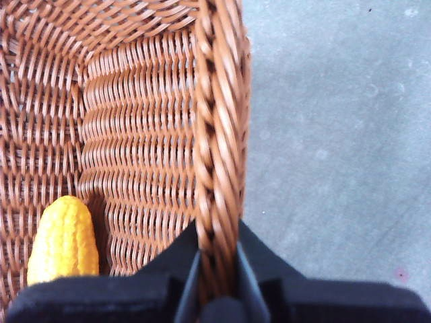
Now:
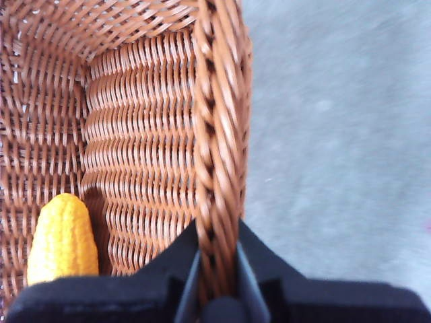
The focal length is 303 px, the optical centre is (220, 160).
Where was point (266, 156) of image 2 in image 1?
[263, 190]
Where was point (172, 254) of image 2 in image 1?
on the gripper
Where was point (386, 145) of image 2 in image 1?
[369, 196]
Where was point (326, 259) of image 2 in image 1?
hidden
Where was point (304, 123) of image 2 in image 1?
[301, 166]
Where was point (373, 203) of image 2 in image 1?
[354, 246]
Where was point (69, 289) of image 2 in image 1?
on the gripper
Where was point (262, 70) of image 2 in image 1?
[269, 115]
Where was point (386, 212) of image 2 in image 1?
[364, 256]
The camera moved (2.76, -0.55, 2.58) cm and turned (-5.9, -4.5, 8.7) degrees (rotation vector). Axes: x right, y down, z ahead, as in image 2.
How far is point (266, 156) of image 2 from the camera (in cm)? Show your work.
In image 1: (263, 190)
Lens distortion: small
Corrected for the turn = (263, 190) rotated by (5.9, 4.5, -8.7) degrees = (289, 150)
Parallax in x = 289 − 266 = 23 px
Pixels from centre = 289 − 220 = 69 px
Depth = (focal length × move right − pixels from centre × move ahead) ÷ parallax = (303 × 2.76 − 69 × 2.58) ÷ 23 = (836.28 − 178.02) ÷ 23 = 658.26 ÷ 23 = 28.6 cm
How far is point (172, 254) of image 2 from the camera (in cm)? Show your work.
In image 1: it moves with the camera, so can't triangulate
Estimated depth ≈ 9.1 cm
